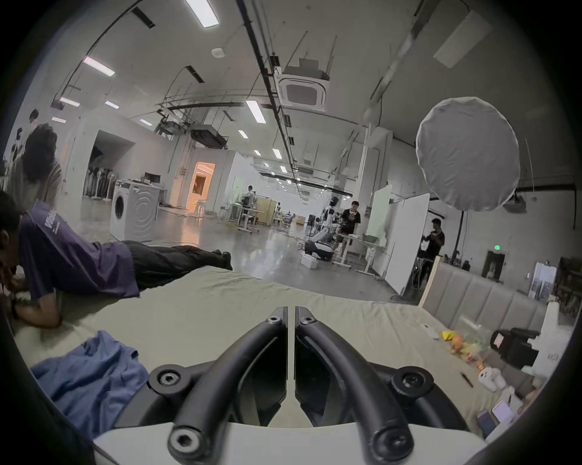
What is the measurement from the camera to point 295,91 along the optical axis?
259.6 cm

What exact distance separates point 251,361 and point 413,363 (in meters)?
0.719

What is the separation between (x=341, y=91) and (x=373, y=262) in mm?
5068

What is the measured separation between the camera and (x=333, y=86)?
377.2 centimetres

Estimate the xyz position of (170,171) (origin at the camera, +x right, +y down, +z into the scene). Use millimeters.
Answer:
(-5028, -2579, 5768)

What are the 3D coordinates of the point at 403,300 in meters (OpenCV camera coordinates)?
(1.855, 1.120, 2.334)

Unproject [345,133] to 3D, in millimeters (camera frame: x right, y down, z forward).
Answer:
(2165, -4004, 5957)

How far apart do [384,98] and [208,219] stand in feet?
23.042

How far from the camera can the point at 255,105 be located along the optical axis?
353.0 cm

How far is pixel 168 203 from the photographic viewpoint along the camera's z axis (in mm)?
5884

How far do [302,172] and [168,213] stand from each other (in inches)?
228.15

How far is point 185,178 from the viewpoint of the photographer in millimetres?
6426

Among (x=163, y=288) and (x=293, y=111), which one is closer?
(x=163, y=288)

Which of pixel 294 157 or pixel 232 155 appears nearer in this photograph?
pixel 232 155

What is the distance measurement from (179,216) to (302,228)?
15.341ft

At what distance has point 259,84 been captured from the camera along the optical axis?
11.906 feet

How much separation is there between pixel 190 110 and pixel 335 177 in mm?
7048

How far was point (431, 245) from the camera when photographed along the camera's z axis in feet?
10.171

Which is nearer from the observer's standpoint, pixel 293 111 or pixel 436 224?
pixel 436 224

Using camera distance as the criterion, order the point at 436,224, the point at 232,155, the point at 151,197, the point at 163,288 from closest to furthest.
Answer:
1. the point at 163,288
2. the point at 151,197
3. the point at 436,224
4. the point at 232,155

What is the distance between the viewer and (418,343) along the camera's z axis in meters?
0.524

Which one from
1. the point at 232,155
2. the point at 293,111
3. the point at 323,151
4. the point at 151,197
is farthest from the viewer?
the point at 323,151

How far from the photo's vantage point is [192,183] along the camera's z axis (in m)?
6.534
